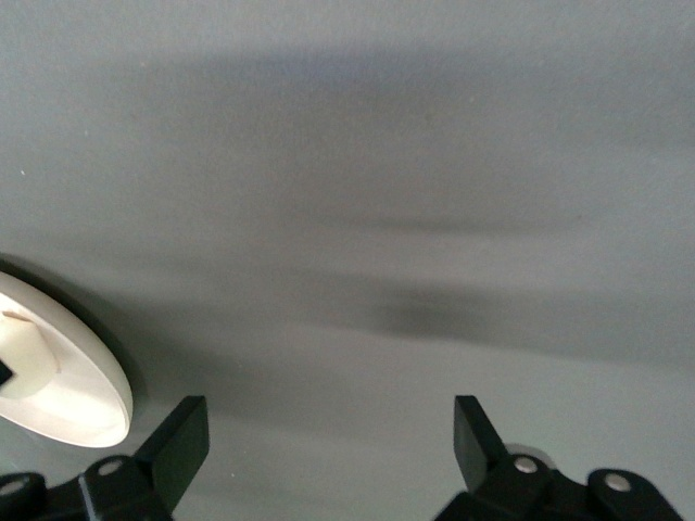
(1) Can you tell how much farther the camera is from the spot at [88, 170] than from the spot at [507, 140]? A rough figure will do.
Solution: 2 in
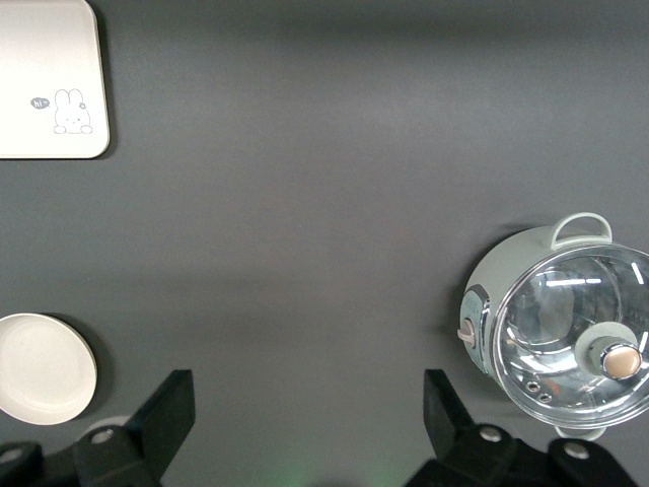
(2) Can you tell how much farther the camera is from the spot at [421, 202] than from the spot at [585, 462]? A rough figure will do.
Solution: 19 in
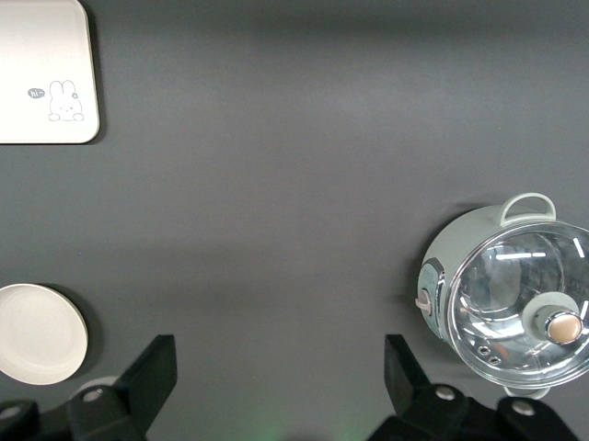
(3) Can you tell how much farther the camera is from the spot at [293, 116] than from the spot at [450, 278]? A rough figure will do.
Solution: 4 in
